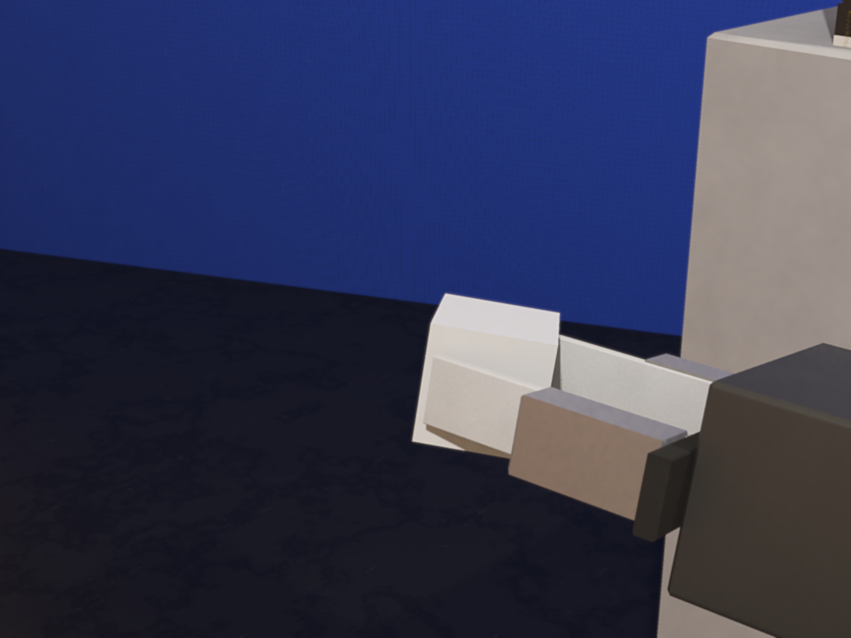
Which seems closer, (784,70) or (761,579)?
(761,579)

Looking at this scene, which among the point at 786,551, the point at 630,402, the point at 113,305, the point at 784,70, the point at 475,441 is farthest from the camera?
the point at 113,305

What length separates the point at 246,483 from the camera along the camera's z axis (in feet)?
7.815

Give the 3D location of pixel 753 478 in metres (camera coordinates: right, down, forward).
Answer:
(0.074, 0.036, 0.301)

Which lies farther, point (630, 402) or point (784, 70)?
point (784, 70)

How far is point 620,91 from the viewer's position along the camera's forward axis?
2.870m

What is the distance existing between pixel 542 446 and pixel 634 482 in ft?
0.084

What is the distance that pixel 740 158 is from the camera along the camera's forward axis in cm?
104.1

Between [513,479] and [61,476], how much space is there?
80.8 cm

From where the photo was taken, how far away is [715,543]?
308 mm

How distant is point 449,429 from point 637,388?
0.064m

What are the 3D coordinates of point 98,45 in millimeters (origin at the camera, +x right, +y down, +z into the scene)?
(-790, -662, 3241)

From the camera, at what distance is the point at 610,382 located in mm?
393

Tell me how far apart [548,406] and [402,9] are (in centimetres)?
273.0

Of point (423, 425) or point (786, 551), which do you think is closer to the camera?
point (786, 551)

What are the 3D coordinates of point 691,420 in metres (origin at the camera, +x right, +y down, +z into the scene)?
(0.075, 0.029, 0.380)

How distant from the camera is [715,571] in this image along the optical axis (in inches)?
12.15

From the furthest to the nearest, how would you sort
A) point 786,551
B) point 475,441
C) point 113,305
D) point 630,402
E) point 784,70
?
point 113,305 > point 784,70 > point 630,402 > point 475,441 > point 786,551

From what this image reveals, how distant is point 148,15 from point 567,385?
9.670 ft

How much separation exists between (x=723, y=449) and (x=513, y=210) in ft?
9.053

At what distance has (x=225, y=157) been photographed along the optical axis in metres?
3.238

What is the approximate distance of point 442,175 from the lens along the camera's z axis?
307.2 cm

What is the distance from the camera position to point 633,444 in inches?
12.38
